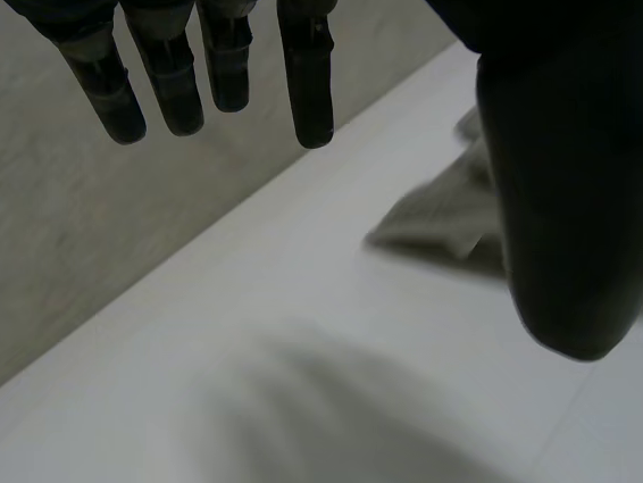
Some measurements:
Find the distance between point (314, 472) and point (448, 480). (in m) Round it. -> 0.08 metres
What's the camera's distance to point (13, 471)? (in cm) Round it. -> 38 centimetres
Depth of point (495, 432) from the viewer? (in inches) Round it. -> 10 inches
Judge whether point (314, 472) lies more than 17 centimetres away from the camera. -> yes
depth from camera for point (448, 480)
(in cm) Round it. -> 24 centimetres
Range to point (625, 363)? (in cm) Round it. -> 26 centimetres
